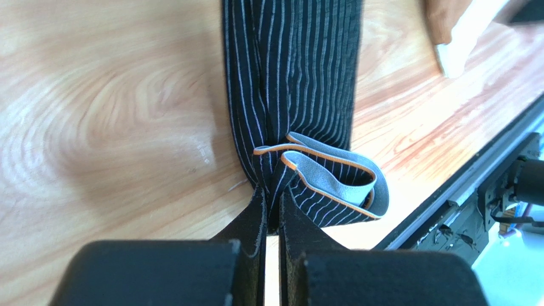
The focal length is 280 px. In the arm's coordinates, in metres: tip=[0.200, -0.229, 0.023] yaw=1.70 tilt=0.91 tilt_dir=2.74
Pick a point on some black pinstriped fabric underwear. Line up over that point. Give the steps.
Black pinstriped fabric underwear: pixel (291, 37)
Going straight down, the gripper lands at: (257, 184)
Gap right in the image ≈ 0.014 m
Gap up in the image ≈ 0.083 m
Image right, in the arm's axes = (cos(yaw), sin(yaw)) = (cos(1.70), sin(1.70)) = (-0.129, 0.992)
Image up, in the arm's axes = (-sin(yaw), cos(yaw)) = (-0.992, -0.129)
Move = gap right × image right + gap up × image up = 0.014 × (-0.129, 0.992) + 0.083 × (-0.992, -0.129) = (-0.084, 0.003) m
Goal = tip + move = (0.200, -0.229) + (-0.084, 0.003) = (0.116, -0.226) m
Length of the move = √((-0.084)² + 0.003²) = 0.084 m
Lined up already (within 0.02 m)? 0.084 ≥ 0.02, so no
